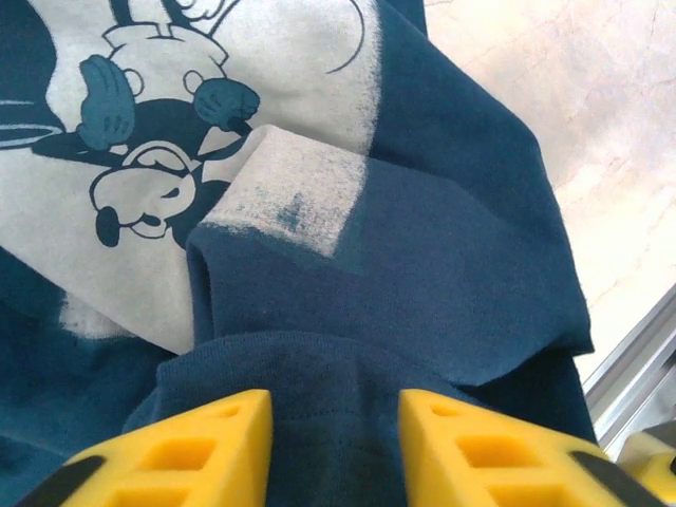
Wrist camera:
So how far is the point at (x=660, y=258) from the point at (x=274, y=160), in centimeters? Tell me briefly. Going straight from the point at (x=660, y=258) to the point at (x=274, y=160) covers 27.8 centimeters.
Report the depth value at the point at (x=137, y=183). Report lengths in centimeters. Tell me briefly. In this image, the depth of the point at (x=137, y=183) is roughly 15.4 centimeters.
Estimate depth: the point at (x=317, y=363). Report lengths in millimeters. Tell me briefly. In camera coordinates, the point at (x=317, y=363) has a depth of 98 millimeters.
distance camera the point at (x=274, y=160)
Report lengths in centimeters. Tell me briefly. The point at (x=274, y=160) sits 13.3 centimeters from the camera.
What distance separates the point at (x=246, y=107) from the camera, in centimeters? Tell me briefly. The z-distance from the camera to the point at (x=246, y=107) is 16.3 centimeters.
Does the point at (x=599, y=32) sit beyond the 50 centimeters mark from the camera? nope
